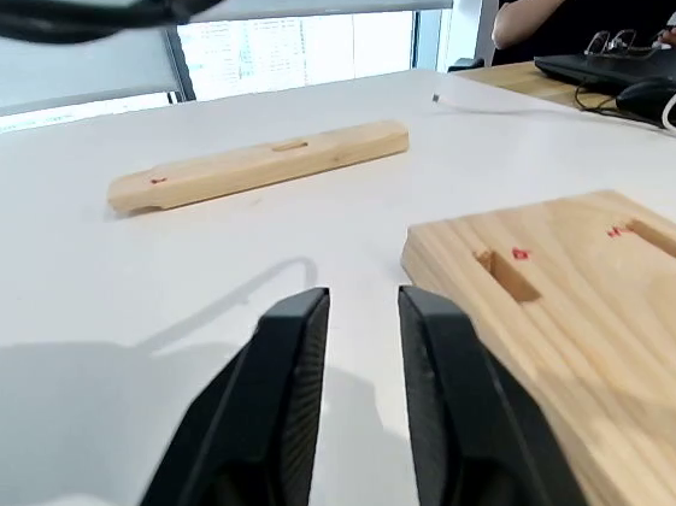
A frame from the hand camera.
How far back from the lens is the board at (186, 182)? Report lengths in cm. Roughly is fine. 26 centimeters
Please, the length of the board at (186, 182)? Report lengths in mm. 245 millimeters
